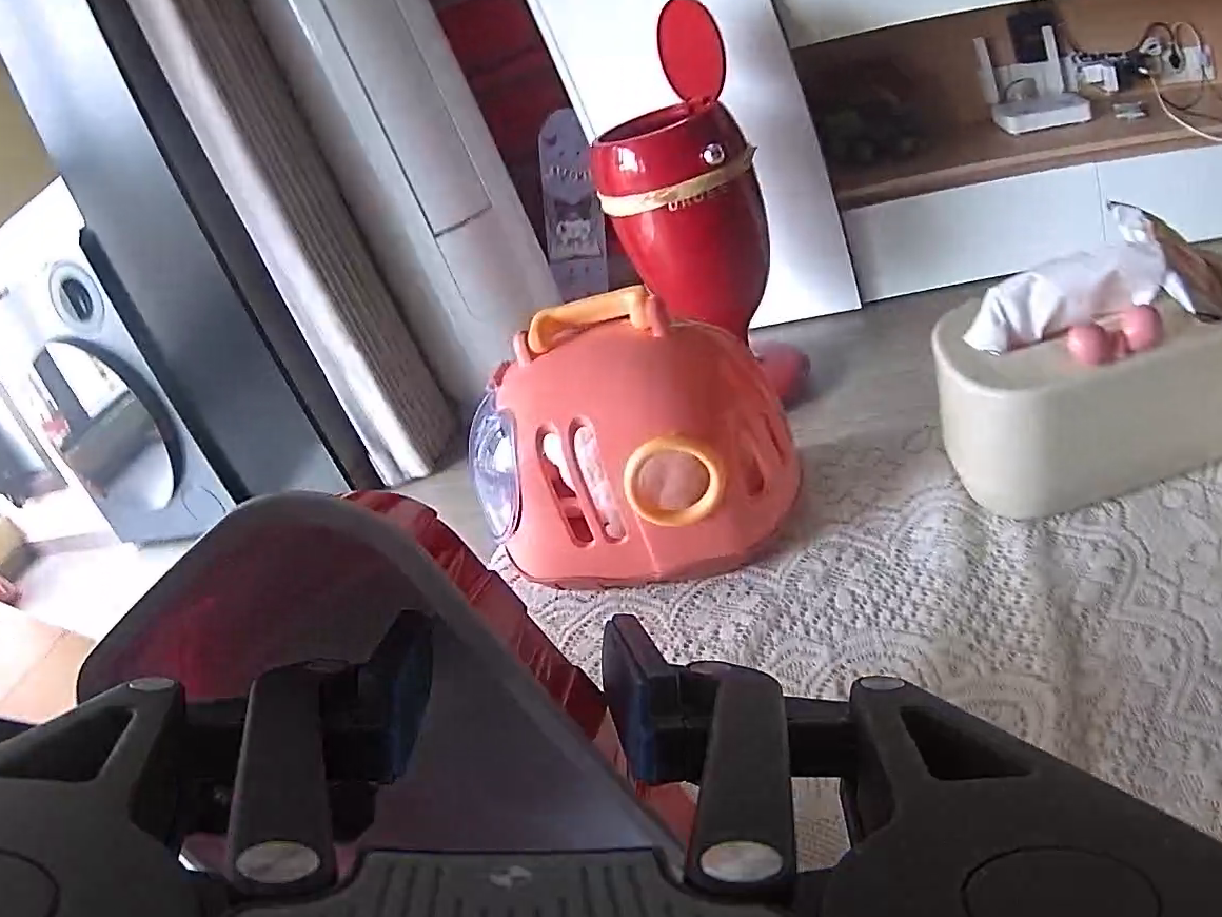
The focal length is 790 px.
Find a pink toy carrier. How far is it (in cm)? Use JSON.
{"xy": [632, 451], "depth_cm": 45.4}
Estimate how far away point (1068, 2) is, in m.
1.214
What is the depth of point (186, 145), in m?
1.348
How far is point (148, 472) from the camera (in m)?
1.852
